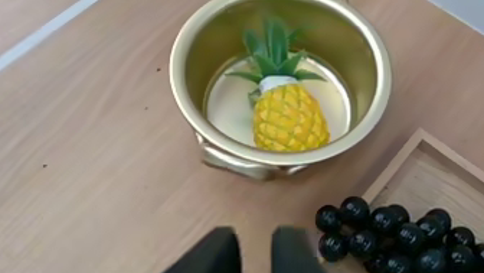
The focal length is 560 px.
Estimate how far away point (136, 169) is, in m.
0.441
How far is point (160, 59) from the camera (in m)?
0.499
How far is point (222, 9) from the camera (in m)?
0.447
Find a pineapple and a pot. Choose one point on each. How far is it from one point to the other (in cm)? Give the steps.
Pineapple: pixel (290, 123), depth ≈ 41.0 cm
Pot: pixel (347, 52), depth ≈ 46.6 cm
Offset across the image ≈ 7.2 cm
Depth offset = 46.6 - 41.0 = 5.6 cm
Straight-line distance = sqrt(offset across the image^2 + depth offset^2) = sqrt(7.2^2 + 5.6^2) = 9.1 cm
